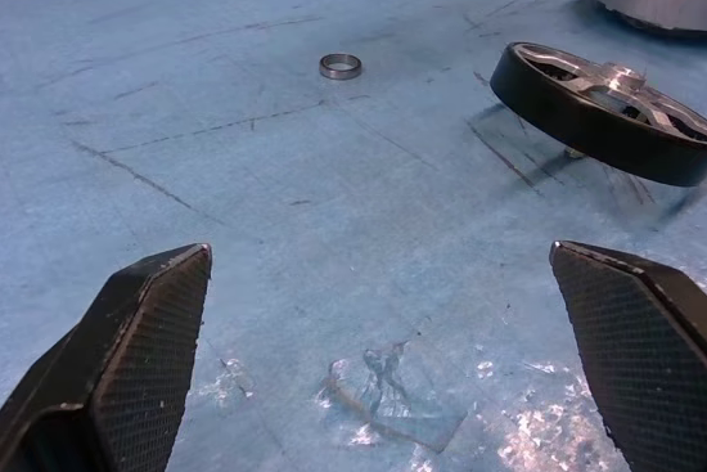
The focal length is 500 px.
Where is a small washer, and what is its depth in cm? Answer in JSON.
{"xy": [352, 66], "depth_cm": 24.8}
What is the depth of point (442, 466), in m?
0.114
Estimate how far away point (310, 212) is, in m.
0.170
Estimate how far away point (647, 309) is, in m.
0.075
